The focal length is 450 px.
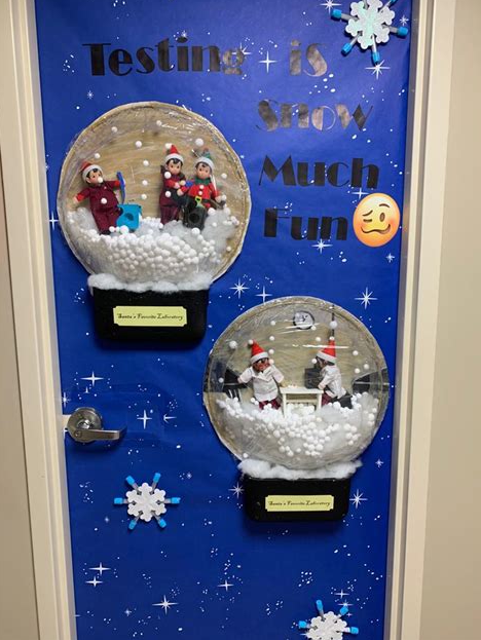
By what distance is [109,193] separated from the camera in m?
0.84

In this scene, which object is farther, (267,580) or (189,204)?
(267,580)

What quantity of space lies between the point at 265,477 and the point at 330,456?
137 mm

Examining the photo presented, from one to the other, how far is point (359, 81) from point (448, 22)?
0.17m

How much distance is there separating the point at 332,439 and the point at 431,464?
0.76ft

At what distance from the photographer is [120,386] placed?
0.92 m

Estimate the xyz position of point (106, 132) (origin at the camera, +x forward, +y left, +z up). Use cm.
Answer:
(83, 25, 35)

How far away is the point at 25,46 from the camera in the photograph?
790 mm

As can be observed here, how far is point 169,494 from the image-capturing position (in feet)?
3.11

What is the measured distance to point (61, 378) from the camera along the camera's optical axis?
0.92 meters

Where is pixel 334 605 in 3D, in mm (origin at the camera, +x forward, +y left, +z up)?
(995, -208, -632)

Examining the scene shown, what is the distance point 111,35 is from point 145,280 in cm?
45

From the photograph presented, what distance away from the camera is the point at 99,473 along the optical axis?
3.09 ft

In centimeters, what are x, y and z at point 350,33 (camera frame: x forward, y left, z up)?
(81, -20, 52)

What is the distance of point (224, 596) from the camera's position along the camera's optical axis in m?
0.99

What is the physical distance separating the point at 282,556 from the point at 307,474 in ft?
0.71

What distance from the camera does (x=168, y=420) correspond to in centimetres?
92

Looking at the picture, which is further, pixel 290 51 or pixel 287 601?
pixel 287 601

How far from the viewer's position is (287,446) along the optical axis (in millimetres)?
881

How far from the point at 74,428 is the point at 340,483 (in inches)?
21.7
